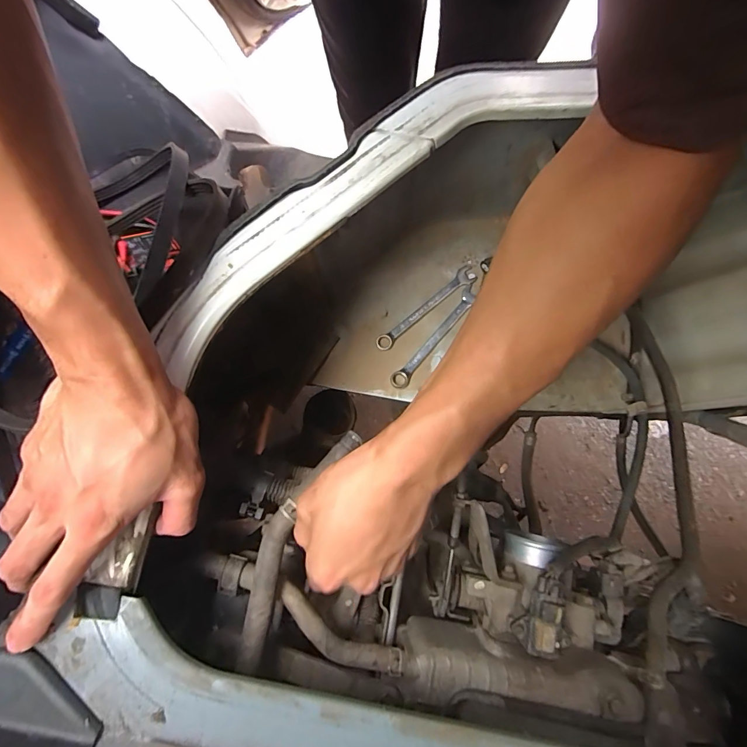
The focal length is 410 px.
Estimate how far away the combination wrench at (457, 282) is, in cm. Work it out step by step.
Edges: (379, 349), (474, 269)
Actual size across the view ≈ 16.6 cm
Size in pixels = √((474 − 379)² + (349 − 269)²) = 124 px
Depth = focal length × actual size ÷ size in pixels = 410 × 16.6 ÷ 124 = 54.9 cm
